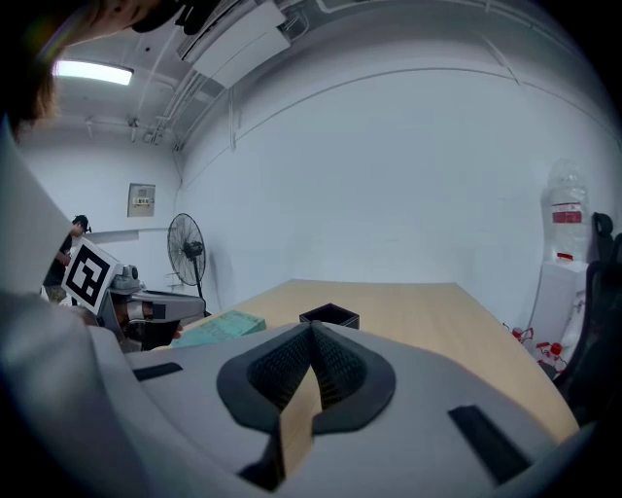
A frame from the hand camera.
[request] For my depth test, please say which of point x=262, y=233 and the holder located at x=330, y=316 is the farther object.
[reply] The farther one is point x=262, y=233.
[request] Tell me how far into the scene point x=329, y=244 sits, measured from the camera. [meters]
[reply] 0.870 m, roughly.
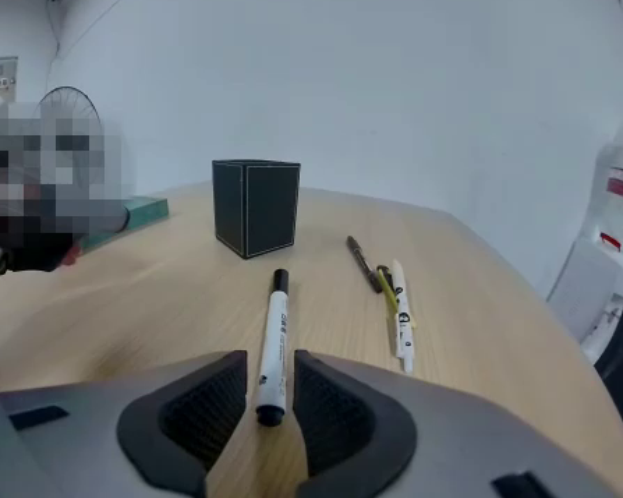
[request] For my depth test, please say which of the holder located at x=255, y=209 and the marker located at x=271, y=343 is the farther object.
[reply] The farther one is the holder.
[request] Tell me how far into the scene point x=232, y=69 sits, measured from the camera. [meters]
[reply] 0.680 m, roughly.
